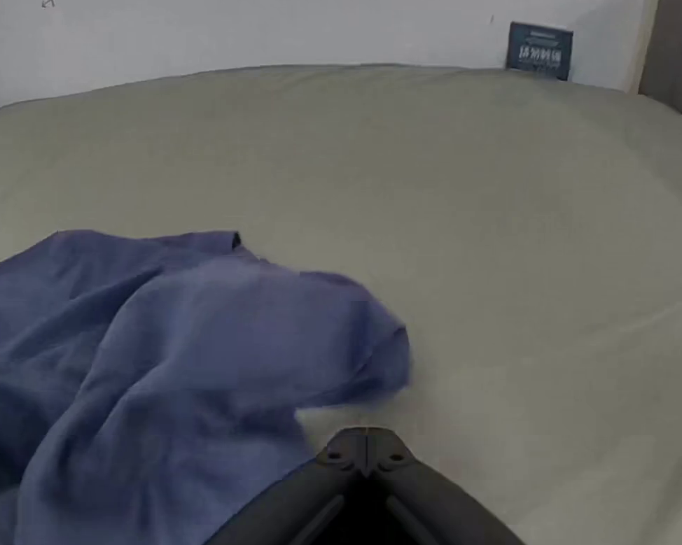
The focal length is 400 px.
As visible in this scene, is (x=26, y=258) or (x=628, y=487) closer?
(x=628, y=487)

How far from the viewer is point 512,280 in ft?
0.900

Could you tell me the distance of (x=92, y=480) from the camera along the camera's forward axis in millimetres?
157

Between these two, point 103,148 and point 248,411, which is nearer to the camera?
point 248,411

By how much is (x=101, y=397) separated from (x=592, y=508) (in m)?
0.260

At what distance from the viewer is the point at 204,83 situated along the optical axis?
0.737 meters

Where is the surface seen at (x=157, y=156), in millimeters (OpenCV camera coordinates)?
(-234, -143, 457)

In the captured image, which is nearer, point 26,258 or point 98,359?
point 98,359

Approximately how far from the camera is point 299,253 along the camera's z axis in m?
0.306

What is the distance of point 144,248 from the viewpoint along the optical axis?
267 mm

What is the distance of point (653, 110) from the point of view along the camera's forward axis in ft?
1.926

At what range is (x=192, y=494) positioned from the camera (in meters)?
0.159

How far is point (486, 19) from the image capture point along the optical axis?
0.747m

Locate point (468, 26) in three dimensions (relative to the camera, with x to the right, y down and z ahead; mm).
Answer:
(283, -563, 764)

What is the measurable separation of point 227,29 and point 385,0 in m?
0.365

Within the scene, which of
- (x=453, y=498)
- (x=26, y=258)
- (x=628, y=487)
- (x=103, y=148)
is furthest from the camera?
(x=103, y=148)

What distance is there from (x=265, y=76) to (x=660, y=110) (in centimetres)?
82.8

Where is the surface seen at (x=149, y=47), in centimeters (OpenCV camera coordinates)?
(-47.9, -54.1, 80.4)

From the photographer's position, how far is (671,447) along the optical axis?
164 millimetres

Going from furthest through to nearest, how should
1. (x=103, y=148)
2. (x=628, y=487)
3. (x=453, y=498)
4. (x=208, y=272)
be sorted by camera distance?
(x=103, y=148), (x=208, y=272), (x=628, y=487), (x=453, y=498)

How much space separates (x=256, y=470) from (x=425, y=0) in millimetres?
921

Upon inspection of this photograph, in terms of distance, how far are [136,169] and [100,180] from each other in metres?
0.047

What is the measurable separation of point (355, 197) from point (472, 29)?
2.277 ft
